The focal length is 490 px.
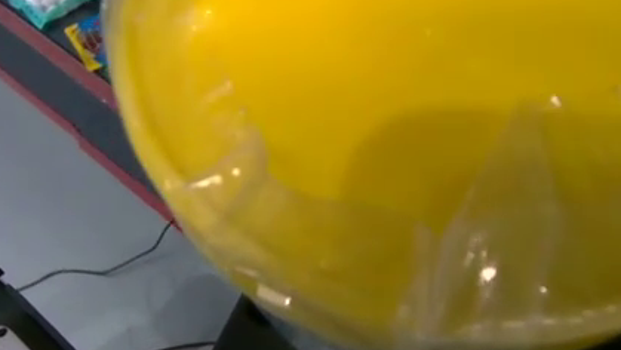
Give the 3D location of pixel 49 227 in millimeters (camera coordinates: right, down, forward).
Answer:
(-686, 143, 1380)

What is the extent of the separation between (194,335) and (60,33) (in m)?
0.71

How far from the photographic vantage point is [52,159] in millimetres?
1476

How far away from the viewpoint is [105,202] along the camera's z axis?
54.58 inches

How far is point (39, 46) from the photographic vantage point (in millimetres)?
1071

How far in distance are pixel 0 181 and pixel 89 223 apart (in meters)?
0.31

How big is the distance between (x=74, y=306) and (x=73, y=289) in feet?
0.14

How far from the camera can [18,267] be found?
134.5 cm

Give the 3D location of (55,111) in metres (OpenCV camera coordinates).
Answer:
(-0.712, -0.174, 1.480)

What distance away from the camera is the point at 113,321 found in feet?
4.08

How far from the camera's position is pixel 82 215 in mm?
1380

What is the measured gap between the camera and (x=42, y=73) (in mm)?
1553

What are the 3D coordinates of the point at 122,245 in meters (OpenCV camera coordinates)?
(-0.482, 0.186, 1.323)

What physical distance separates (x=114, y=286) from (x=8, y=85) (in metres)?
0.78

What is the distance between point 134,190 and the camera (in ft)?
4.38

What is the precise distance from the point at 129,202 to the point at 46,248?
23.5 cm

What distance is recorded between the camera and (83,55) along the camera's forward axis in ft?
3.19
